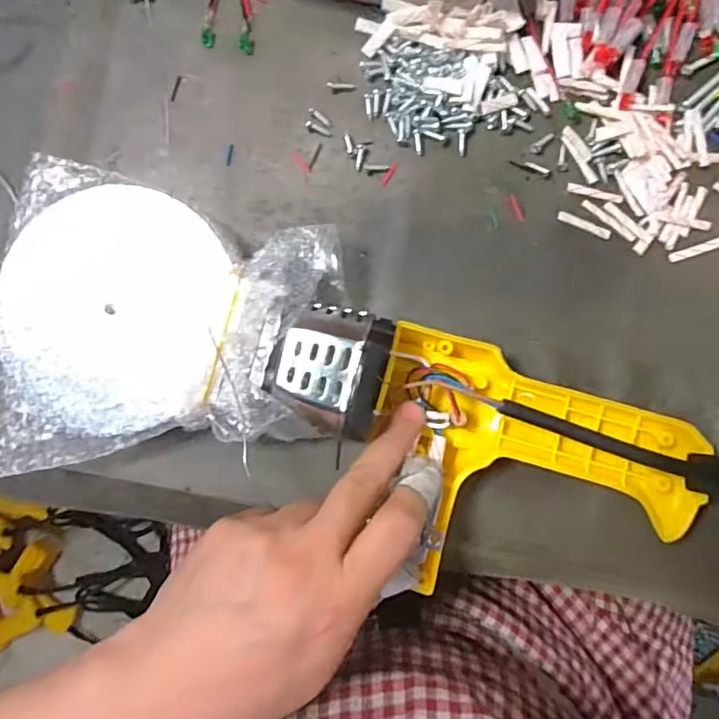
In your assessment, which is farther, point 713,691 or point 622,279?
point 713,691

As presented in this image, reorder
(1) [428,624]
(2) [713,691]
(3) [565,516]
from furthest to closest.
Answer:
(2) [713,691] > (1) [428,624] > (3) [565,516]

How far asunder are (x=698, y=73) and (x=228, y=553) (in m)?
0.327

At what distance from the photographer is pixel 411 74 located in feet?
0.897

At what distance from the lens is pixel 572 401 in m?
0.257

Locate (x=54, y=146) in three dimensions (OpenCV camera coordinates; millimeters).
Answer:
(-162, -113, 279)

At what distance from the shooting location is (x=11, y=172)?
27.9 centimetres

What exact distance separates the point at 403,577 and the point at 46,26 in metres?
0.338

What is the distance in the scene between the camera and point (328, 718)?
10.19 inches

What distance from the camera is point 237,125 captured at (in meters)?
0.284

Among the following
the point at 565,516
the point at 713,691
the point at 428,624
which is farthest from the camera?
the point at 713,691

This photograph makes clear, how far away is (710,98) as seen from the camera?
27.2 cm

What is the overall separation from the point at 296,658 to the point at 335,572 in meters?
0.032

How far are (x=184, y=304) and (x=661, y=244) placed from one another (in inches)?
9.53

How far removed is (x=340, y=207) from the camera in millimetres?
282

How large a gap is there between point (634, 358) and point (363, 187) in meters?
0.166

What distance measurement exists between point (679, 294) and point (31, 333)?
0.325 meters

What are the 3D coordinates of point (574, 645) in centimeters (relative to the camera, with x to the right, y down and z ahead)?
(14.3, 18.7, 37.7)

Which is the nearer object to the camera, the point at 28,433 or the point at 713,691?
the point at 28,433

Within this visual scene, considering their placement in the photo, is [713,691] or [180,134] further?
[713,691]

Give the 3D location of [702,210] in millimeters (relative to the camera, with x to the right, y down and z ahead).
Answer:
(178, -78, 276)

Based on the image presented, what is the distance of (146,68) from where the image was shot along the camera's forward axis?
0.281 m

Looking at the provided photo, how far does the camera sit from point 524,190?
278 millimetres
